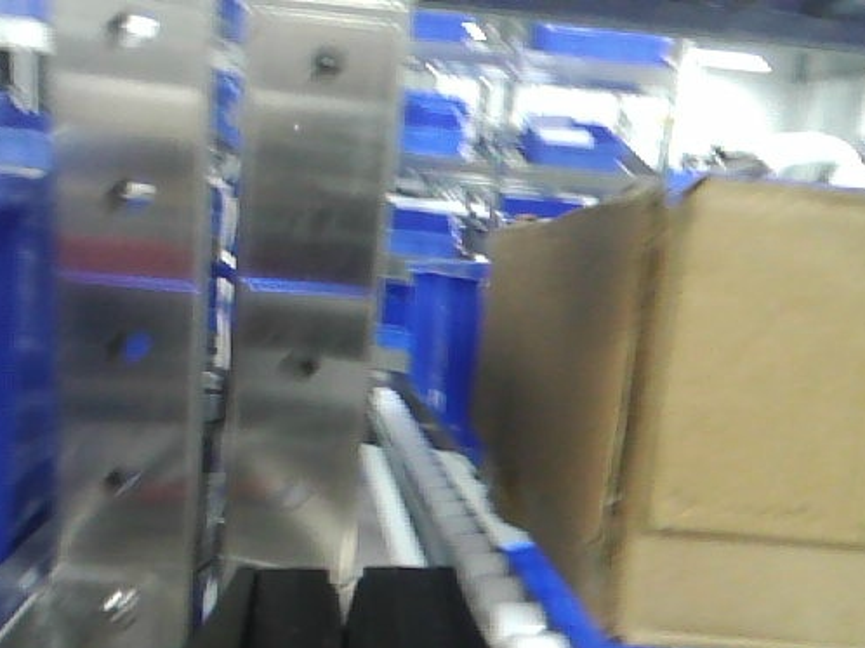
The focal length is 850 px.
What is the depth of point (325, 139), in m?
0.263
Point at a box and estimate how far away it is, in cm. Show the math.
Position in the image: (690, 386)
Edge pixels: (689, 190), (689, 647)
Size in pixels = 647 - 190 = 457 px
Physical size ≈ 18.4 cm
Distance from the camera = focal length * physical size / size in pixels = 850 * 18.4 / 457 = 34.2 cm
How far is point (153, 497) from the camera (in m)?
0.287
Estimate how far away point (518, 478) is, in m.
0.515
